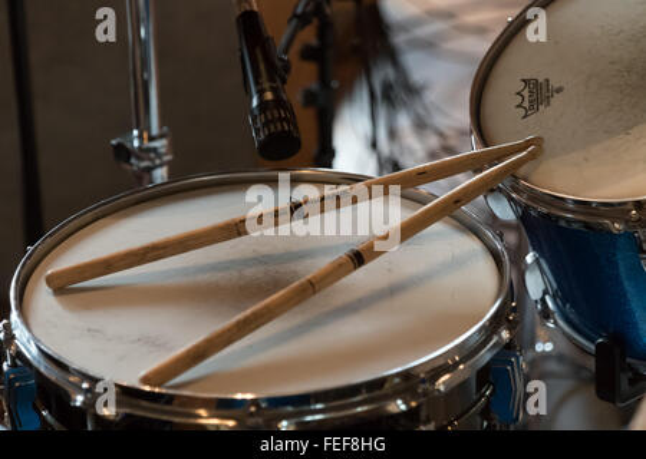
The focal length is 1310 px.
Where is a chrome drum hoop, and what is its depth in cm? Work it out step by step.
Location: (273, 406)
Edges: (15, 324), (501, 346)
Apparent size = sqrt((501 - 15)^2 + (346 - 324)^2) = 486 px
True size: about 32.9 cm
Distance from the camera = focal length * true size / apparent size = 1310 * 32.9 / 486 = 88.7 cm
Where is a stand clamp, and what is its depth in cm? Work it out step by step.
Location: (144, 155)
Edges: (111, 142), (167, 164)
Apparent size = sqrt((167 - 111)^2 + (164 - 142)^2) = 60 px
True size: about 5.9 cm
Distance from the camera = focal length * true size / apparent size = 1310 * 5.9 / 60 = 128.8 cm
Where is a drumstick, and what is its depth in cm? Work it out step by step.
Location: (239, 224)
Edges: (45, 280), (540, 138)
Apparent size = sqrt((540 - 45)^2 + (280 - 138)^2) = 515 px
True size: about 39.2 cm
Distance from the camera = focal length * true size / apparent size = 1310 * 39.2 / 515 = 99.7 cm
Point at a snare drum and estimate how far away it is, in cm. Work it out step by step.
Location: (283, 365)
Edges: (12, 313), (511, 330)
Apparent size = sqrt((511 - 12)^2 + (330 - 313)^2) = 499 px
True size: about 36.0 cm
Distance from the camera = focal length * true size / apparent size = 1310 * 36.0 / 499 = 94.5 cm
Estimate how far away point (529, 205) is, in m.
1.121
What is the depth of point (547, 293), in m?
1.271
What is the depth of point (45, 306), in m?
0.981
